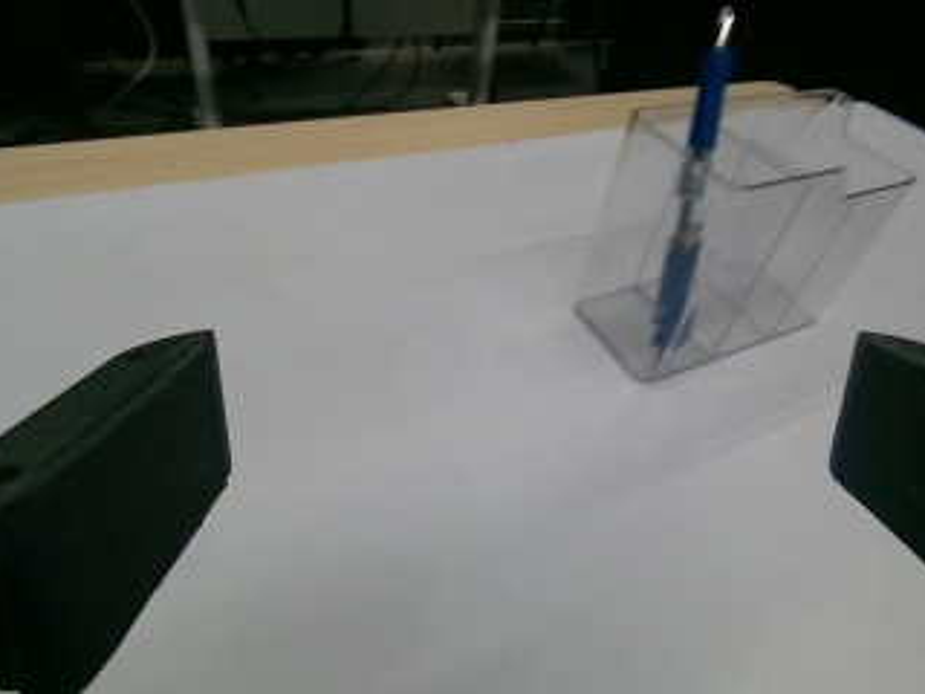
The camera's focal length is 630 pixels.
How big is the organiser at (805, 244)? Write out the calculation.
Actual span ≈ 15.7 cm
Edge pixels: (622, 362), (812, 93)
Apparent span = √((812 - 622)² + (362 - 93)²) = 329 px
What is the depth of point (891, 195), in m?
0.274
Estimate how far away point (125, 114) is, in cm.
162.2
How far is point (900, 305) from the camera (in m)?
0.359
